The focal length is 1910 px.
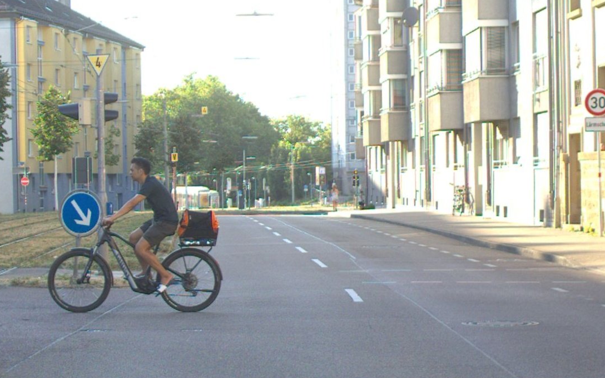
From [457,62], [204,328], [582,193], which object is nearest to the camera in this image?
[204,328]

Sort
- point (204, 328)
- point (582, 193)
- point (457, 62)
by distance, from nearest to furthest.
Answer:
point (204, 328) → point (582, 193) → point (457, 62)

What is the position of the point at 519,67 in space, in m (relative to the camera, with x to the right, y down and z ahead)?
(6.35, -3.53, 56.10)

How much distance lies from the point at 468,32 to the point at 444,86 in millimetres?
3573

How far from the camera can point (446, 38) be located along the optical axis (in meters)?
68.1

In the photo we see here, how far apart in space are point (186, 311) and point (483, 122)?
44.7m

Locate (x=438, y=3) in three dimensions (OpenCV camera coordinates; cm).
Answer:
(565, -767, 7984)

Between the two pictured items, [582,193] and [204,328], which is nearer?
[204,328]

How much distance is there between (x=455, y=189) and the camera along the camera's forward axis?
74.3 metres

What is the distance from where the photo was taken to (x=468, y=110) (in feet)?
216

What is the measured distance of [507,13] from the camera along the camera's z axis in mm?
56100

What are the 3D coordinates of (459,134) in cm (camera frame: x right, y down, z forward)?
(590, -204, 7216)

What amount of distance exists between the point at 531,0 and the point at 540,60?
2.55m

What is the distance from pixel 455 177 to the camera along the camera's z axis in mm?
74276

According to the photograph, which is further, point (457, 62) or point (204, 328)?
point (457, 62)

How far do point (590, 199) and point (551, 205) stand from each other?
4.49m

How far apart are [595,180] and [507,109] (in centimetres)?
900

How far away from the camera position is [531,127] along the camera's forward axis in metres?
55.7

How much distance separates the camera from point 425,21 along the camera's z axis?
79.4 meters

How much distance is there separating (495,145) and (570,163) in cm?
1473

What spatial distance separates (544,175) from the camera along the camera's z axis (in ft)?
175

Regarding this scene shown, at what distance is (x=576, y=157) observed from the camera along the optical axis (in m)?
48.0
